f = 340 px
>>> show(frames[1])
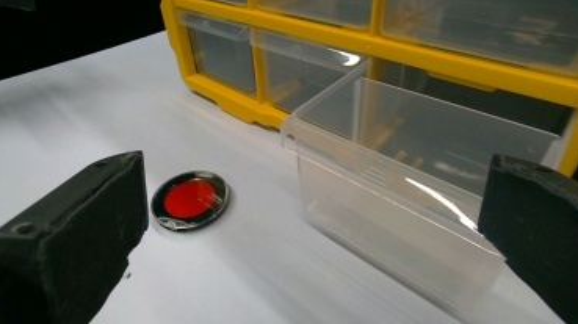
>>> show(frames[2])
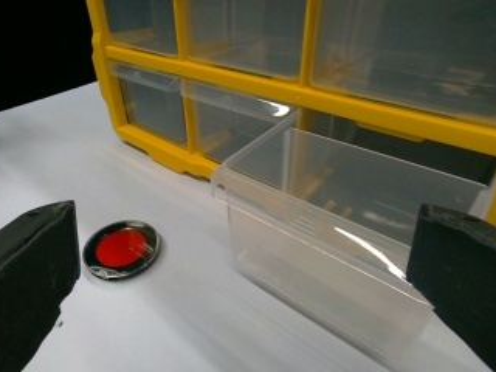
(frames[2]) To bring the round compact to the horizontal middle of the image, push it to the right.
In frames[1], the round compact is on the left.
